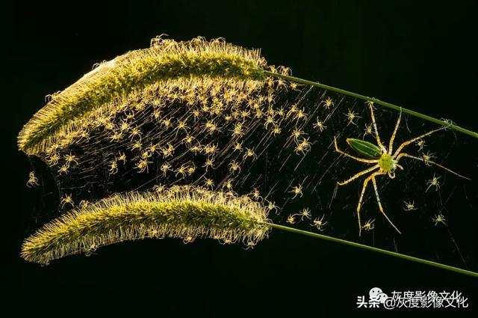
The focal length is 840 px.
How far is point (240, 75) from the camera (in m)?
0.185
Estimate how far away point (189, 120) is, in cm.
20.1
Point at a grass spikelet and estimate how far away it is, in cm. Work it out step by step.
Location: (139, 77)
Edge pixels: (18, 135), (258, 50)
Size in the image = sqrt((258 - 18)^2 + (135 - 50)^2) = 255 px
Physical size: about 5.5 cm
Depth = focal length * physical size / size in the image = 840 * 5.5 / 255 = 18.1 cm
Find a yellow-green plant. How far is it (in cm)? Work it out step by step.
Location: (149, 221)
Edge pixels: (26, 239), (264, 208)
Size in the image = sqrt((264 - 26)^2 + (239 - 208)^2) = 240 px
Physical size: about 5.2 cm
Depth = focal length * physical size / size in the image = 840 * 5.2 / 240 = 18.2 cm
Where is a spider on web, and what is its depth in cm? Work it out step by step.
Location: (383, 160)
Edge pixels: (338, 184), (446, 127)
Size in the image = sqrt((446 - 338)^2 + (184 - 127)^2) = 122 px
Physical size: about 2.9 cm
Depth = focal length * physical size / size in the image = 840 * 2.9 / 122 = 20.0 cm
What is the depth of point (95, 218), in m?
0.183
